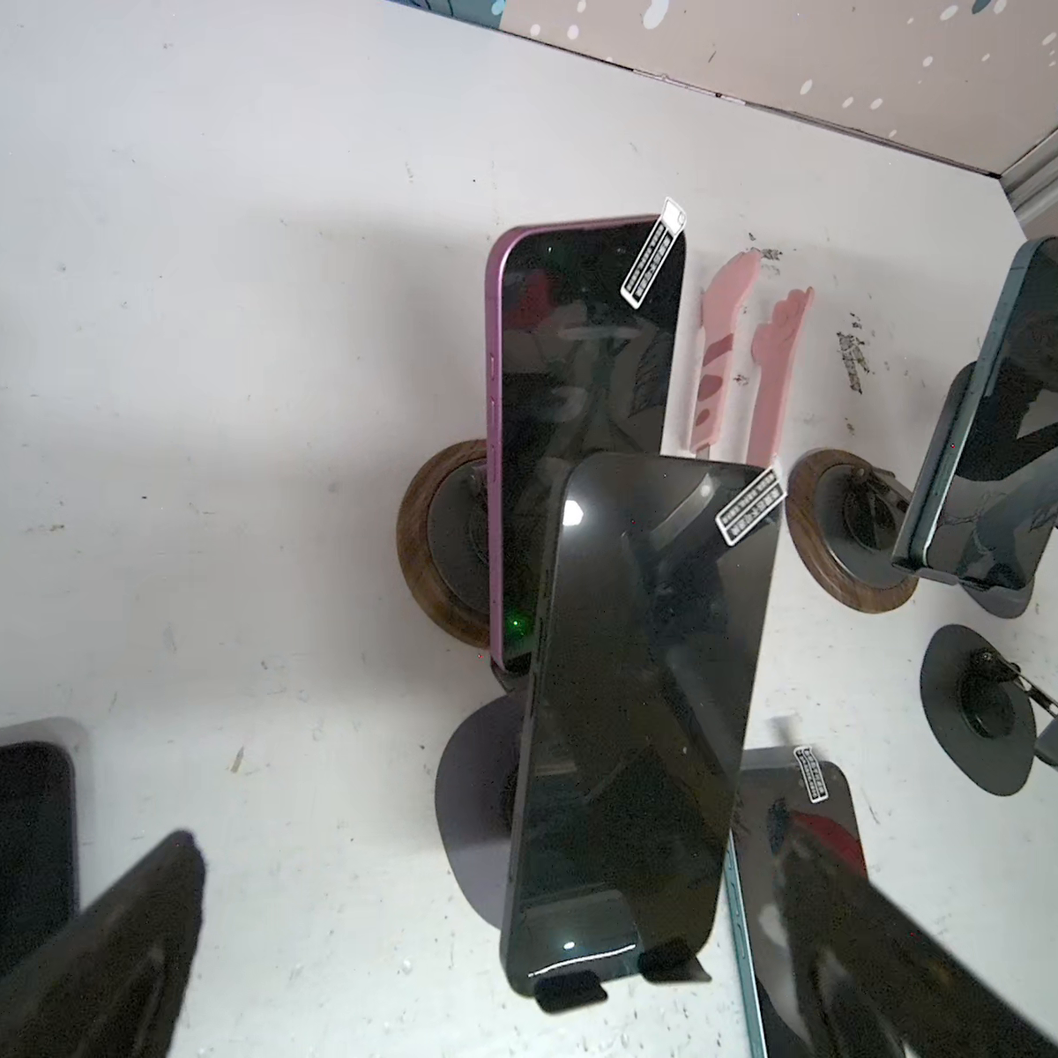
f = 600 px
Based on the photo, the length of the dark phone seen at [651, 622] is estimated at 0.147 meters.
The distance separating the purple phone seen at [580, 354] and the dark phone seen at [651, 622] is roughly 0.077 meters.
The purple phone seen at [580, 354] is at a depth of 0.181 meters.
